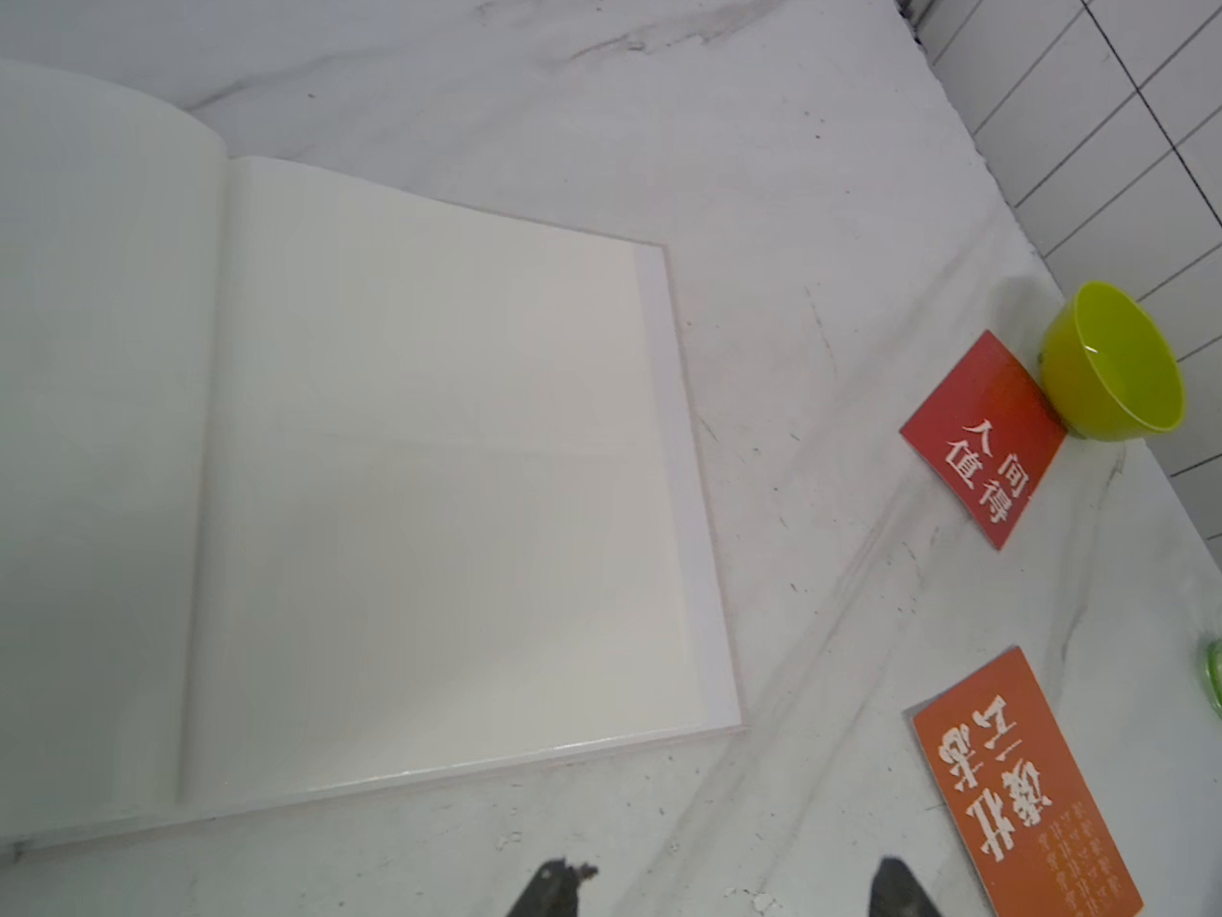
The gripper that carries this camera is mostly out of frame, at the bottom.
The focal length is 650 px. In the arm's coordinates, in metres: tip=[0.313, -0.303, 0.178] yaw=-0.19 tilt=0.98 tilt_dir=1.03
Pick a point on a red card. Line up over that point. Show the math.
Red card: pixel (982, 431)
Spot straight below the gripper: (499, 858)
Error right in the image ~ 0.273 m
Error up in the image ~ 0.229 m
Image right, in the arm's axes = (cos(yaw), sin(yaw)) = (cos(-0.19), sin(-0.19)) = (0.982, -0.189)
Image up, in the arm's axes = (-sin(yaw), cos(yaw)) = (0.189, 0.982)
Move = error right * image right + error up * image up = 0.273 * (0.982, -0.189) + 0.229 * (0.189, 0.982) = (0.311, 0.173) m
New position = tip + move = (0.313, -0.303) + (0.311, 0.173) = (0.624, -0.130) m
Length of the move = sqrt(0.311**2 + 0.173**2) = 0.356 m
Lined up to begin with (within 0.02 m)? 0.356 >= 0.02, so no
